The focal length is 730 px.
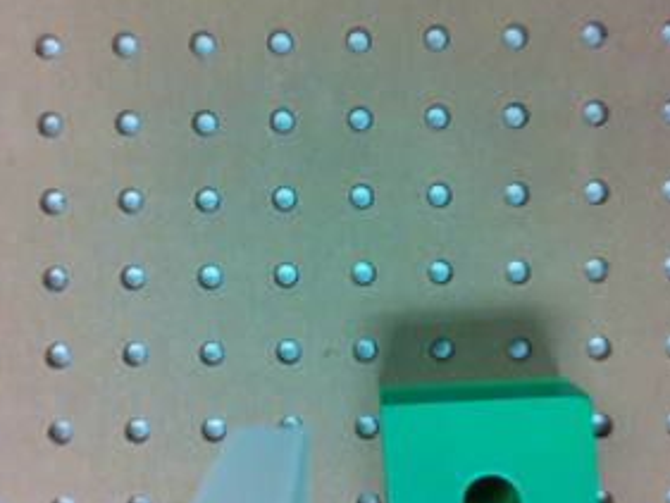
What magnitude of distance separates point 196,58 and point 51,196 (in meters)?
0.064

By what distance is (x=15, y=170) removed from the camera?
0.236 m

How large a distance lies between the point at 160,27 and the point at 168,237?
66mm

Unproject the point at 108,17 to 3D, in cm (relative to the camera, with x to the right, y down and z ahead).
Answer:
(-7.2, -7.4, 23.5)

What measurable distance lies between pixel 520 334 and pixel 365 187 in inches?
2.68

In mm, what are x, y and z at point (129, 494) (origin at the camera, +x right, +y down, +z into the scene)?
(-66, 78, 235)

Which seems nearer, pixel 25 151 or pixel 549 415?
pixel 549 415

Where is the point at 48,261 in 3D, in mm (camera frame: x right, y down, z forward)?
(-91, 3, 236)

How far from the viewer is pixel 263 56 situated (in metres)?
0.233

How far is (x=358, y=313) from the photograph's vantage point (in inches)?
9.16

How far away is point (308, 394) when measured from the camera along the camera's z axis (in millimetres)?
233

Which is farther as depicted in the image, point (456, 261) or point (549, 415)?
point (456, 261)

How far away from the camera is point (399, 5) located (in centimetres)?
23.2

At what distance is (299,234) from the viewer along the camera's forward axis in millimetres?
233

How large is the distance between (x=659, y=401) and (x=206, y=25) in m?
0.208

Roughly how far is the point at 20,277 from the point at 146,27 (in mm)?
89

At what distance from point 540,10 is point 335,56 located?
66 millimetres

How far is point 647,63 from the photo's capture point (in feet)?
0.755

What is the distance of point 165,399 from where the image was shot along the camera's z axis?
0.770ft

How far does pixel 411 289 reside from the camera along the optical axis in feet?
0.762
